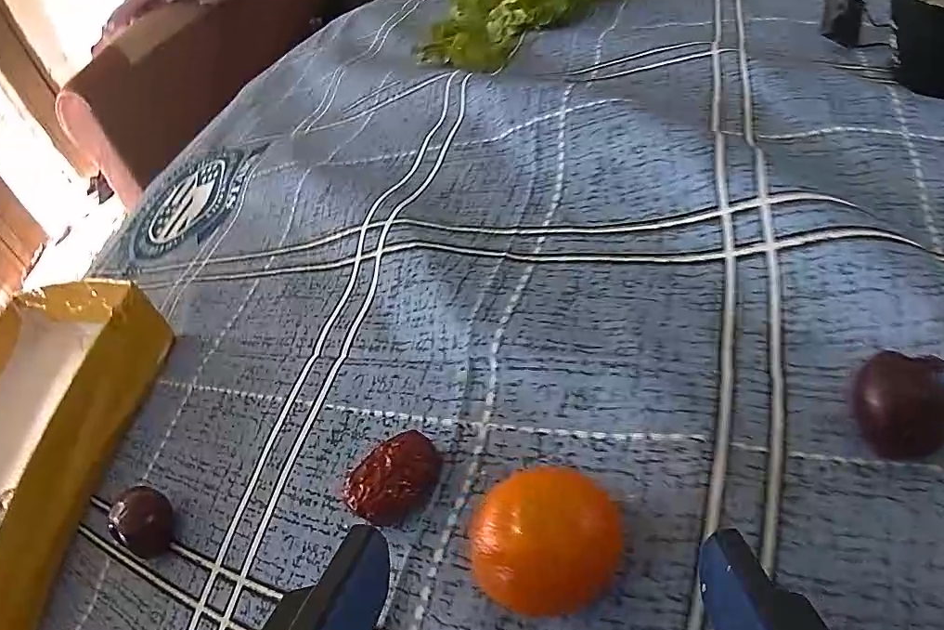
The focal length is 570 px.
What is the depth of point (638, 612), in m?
0.127
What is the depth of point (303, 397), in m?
0.201
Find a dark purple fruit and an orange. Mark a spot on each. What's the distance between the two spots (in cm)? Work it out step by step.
Dark purple fruit: pixel (909, 400), depth ≈ 11.6 cm
Orange: pixel (548, 531), depth ≈ 11.9 cm
Gap in the image plane ≈ 9.1 cm
Depth gap = 11.9 - 11.6 = 0.3 cm
Distance = √(gap in the image plane² + depth gap²) = √(9.1² + 0.3²) = 9.1 cm
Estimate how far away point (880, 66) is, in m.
0.229
